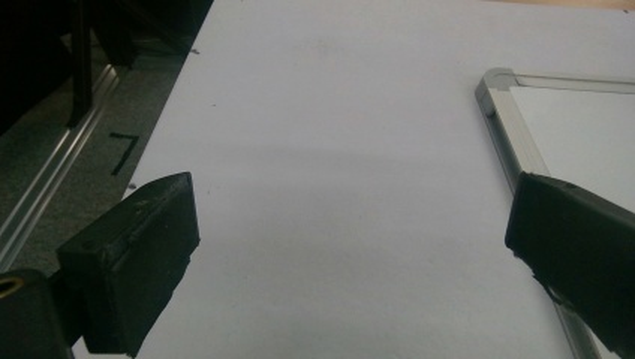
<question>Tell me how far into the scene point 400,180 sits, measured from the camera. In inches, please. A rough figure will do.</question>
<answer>7 in</answer>
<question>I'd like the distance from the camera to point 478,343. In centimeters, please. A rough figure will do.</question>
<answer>14 cm</answer>
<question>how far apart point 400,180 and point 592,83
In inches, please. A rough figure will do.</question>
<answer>7 in</answer>
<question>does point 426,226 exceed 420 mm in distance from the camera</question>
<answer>no</answer>
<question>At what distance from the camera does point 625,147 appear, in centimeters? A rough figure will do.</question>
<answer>21 cm</answer>
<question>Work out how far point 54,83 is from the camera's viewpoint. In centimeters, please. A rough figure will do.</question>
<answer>90 cm</answer>
